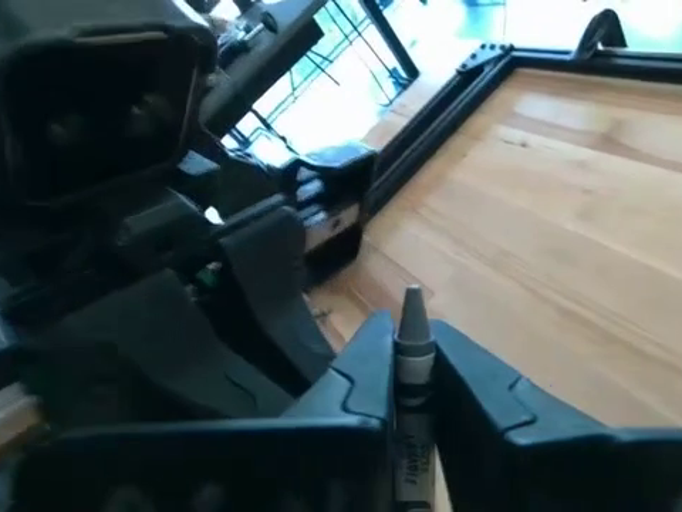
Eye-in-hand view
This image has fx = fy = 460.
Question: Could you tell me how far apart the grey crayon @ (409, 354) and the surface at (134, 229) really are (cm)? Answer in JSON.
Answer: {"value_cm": 7.3}

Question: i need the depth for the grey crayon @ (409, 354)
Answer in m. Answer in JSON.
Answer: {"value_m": 0.088}

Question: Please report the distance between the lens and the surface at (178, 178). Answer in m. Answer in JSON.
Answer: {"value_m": 0.137}

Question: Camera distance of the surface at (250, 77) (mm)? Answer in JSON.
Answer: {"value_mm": 892}

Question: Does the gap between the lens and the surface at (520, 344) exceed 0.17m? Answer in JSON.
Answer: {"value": true}

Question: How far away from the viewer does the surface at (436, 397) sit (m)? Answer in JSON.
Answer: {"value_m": 0.090}

